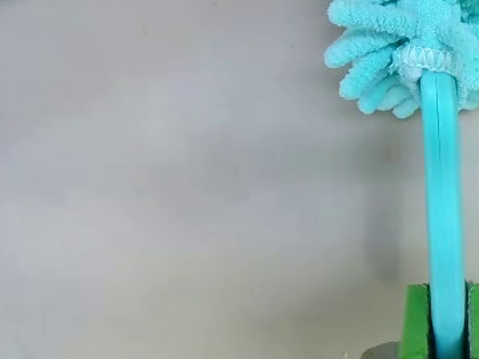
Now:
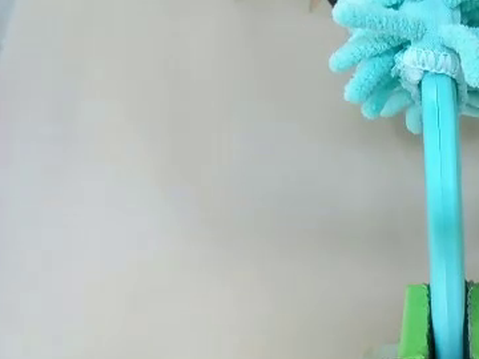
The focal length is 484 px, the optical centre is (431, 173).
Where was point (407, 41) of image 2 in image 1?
moved
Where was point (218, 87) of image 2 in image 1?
out of view
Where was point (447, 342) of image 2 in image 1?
moved
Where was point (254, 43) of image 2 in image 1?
out of view
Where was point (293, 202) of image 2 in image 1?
out of view
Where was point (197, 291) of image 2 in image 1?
out of view
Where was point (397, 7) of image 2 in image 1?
moved
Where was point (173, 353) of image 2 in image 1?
out of view
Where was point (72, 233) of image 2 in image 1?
out of view
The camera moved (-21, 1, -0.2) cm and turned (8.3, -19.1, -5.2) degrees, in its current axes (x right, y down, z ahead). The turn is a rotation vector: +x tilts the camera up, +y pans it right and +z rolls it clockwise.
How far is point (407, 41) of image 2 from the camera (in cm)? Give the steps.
Same point in image 1: it moved, so can't triangulate
Depth by eye ≈ 12.8 cm
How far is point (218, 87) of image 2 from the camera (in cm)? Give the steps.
Same point in image 1: out of view, so can't triangulate
Depth by eye ≈ 28.3 cm
